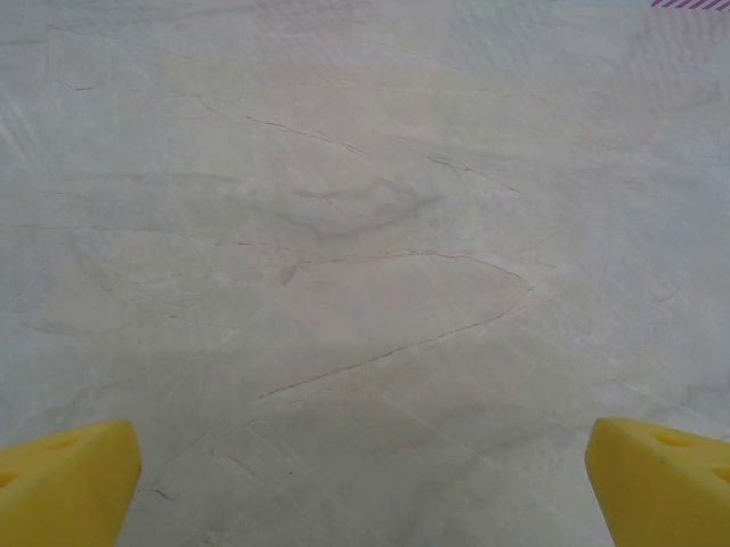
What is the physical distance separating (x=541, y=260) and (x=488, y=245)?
0.024 meters

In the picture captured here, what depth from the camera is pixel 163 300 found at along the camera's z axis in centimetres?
17.4

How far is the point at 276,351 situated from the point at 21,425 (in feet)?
0.275

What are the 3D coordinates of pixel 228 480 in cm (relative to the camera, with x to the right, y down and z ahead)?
(-4.0, 6.3, 13.7)

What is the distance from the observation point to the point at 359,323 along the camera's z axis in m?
0.174

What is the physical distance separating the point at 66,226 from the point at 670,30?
17.39 inches

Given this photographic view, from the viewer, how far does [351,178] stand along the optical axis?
0.223 meters

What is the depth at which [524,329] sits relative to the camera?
0.177 metres

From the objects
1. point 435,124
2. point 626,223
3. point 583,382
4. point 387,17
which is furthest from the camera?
point 387,17

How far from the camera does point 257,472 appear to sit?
0.139 meters

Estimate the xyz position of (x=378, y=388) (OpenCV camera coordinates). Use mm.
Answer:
(7, 40, 158)

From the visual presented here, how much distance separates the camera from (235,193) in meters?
0.211

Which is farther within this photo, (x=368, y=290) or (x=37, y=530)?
(x=368, y=290)

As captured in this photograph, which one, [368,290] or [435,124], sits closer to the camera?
[368,290]

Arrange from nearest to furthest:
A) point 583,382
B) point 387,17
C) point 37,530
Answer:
point 37,530 → point 583,382 → point 387,17

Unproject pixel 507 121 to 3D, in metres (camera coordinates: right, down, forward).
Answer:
(0.087, -0.090, 0.262)

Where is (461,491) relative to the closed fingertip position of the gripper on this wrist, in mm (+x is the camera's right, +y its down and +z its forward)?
(31, 33, 47)

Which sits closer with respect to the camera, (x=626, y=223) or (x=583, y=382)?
(x=583, y=382)

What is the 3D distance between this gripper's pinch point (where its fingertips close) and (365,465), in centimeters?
5.6

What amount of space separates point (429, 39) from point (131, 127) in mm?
209

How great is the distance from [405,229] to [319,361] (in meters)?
0.075

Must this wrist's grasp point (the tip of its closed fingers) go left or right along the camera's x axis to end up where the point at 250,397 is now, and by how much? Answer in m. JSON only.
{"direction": "left", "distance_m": 0.038}

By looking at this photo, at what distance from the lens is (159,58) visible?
0.277m

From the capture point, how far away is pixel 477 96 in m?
0.276

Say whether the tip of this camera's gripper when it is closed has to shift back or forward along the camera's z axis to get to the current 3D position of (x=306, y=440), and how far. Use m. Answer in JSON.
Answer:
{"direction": "forward", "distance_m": 0.053}

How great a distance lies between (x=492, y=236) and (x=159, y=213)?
0.496ft

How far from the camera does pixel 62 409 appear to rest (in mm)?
146
